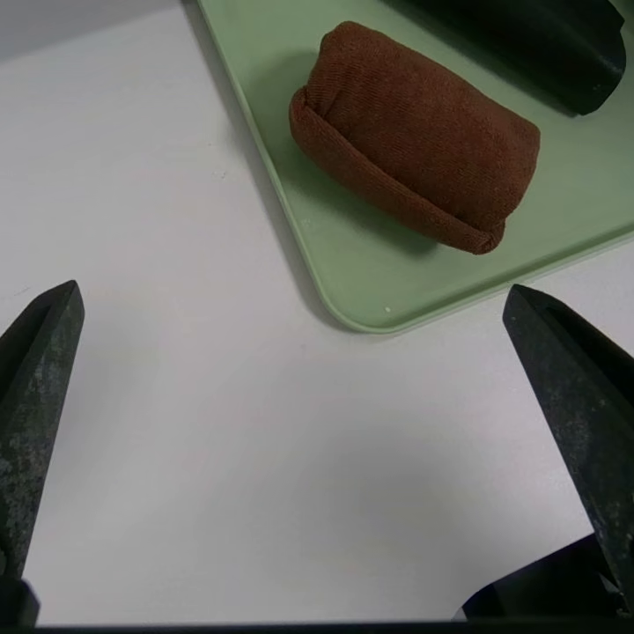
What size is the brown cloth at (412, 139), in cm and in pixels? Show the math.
Real size ≈ 11.3 cm
Edges: (308, 82), (520, 199)
Size in pixels = sqrt((520 - 308)^2 + (199 - 82)^2) = 242 px
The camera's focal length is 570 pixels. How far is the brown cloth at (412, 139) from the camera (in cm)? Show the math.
Depth = focal length * real size / size in pixels = 570 * 11.3 / 242 = 26.6 cm
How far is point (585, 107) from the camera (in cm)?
32.5
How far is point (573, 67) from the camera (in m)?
0.309
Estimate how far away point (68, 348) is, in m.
0.115
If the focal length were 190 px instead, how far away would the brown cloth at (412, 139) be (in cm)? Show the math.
Depth = focal length * real size / size in pixels = 190 * 11.3 / 242 = 8.9 cm
